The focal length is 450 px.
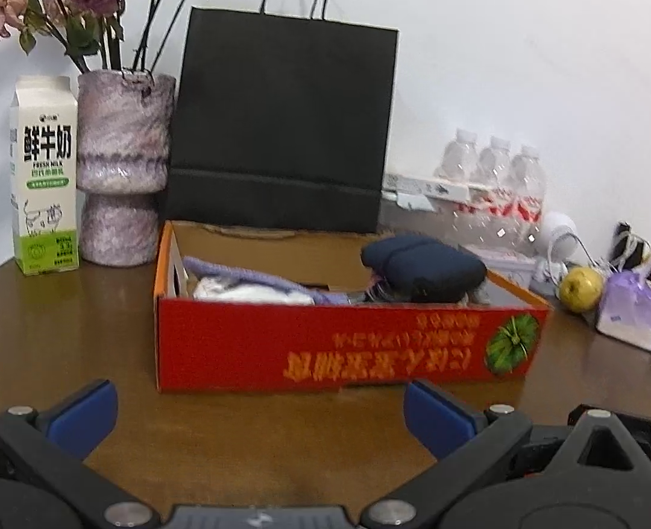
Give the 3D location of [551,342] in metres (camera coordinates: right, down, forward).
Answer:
(0.268, 0.088, 0.474)

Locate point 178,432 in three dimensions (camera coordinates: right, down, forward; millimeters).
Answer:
(-86, 101, 246)

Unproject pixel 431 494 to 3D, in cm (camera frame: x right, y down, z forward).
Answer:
(1.9, 3.7, 6.6)

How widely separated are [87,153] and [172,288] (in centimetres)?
25.0

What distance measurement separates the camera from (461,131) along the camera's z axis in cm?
62.7

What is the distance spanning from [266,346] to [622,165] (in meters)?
0.801

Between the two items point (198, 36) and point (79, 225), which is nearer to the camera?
point (198, 36)

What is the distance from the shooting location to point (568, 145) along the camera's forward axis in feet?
2.271

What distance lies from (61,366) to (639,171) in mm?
990

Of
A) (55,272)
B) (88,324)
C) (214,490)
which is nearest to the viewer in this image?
(214,490)

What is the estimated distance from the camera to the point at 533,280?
690 mm

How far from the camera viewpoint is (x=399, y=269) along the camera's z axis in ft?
1.210

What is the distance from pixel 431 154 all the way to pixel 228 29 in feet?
1.145

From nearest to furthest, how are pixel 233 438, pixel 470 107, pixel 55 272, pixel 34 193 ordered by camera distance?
pixel 233 438
pixel 34 193
pixel 55 272
pixel 470 107

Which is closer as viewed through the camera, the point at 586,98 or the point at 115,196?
the point at 115,196

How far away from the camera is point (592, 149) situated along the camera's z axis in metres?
0.703

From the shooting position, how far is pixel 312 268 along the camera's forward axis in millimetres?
525

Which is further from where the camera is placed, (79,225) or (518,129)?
(518,129)

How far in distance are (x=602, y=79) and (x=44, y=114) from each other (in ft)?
2.911

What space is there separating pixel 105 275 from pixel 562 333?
0.561 meters

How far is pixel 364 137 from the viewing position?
516 mm

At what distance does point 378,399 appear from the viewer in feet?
1.047

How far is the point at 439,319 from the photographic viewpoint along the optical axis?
324 millimetres
